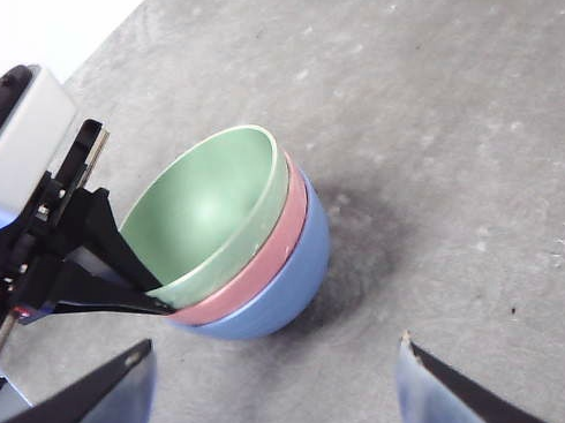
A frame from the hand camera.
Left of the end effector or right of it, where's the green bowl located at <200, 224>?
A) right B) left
B)
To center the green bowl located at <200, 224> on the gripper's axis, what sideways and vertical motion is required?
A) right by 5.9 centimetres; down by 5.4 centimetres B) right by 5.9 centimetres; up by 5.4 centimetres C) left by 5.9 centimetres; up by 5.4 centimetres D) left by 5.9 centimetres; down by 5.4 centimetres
D)
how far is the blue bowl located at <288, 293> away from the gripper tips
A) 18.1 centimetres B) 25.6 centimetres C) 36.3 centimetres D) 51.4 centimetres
A)
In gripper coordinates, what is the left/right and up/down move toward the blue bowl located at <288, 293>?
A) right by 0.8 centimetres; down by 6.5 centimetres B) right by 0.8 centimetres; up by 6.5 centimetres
A)
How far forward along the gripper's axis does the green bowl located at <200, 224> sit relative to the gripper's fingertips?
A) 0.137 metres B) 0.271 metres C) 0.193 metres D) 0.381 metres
B)
